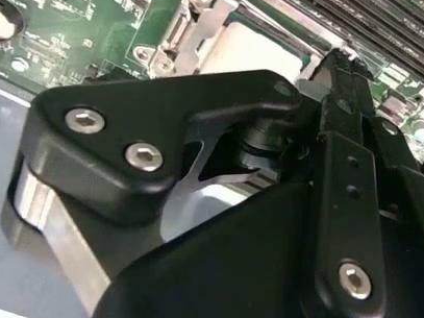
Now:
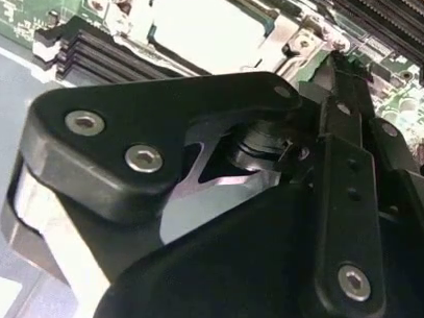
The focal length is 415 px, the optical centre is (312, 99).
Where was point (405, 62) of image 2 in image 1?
[417, 86]
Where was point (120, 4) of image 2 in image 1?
[167, 51]
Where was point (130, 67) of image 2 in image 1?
hidden
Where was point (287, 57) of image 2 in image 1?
hidden
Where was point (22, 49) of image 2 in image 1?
hidden
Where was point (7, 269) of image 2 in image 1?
[53, 315]
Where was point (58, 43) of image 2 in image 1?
hidden
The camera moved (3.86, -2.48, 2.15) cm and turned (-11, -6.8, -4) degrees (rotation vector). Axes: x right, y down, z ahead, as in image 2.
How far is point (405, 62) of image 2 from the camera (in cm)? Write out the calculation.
Same point in image 1: (417, 86)
Lens distortion: small
Corrected for the turn = (417, 86) rotated by (11, 6.8, 4) degrees = (478, 12)
Shift in x = 478 − 405 = 73 px
Pixels from centre = 478 − 312 = 166 px
Depth = (focal length × move right − pixels from centre × move ahead) ÷ shift = (415 × 3.86 − 166 × 2.15) ÷ 73 = (1601.9 − 356.9) ÷ 73 = 1245 ÷ 73 = 17.1 cm
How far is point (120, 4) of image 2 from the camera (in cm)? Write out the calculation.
Same point in image 1: (167, 51)
Lens distortion: small
Corrected for the turn = (167, 51) rotated by (11, 6.8, 4) degrees = (222, -38)
Shift in x = 222 − 120 = 102 px
Pixels from centre = 222 − 312 = -90 px
Depth = (focal length × move right − pixels from centre × move ahead) ÷ shift = (415 × 3.86 − (-90) × 2.15) ÷ 102 = (1601.9 − (-193.5)) ÷ 102 = 1795.4 ÷ 102 = 17.6 cm
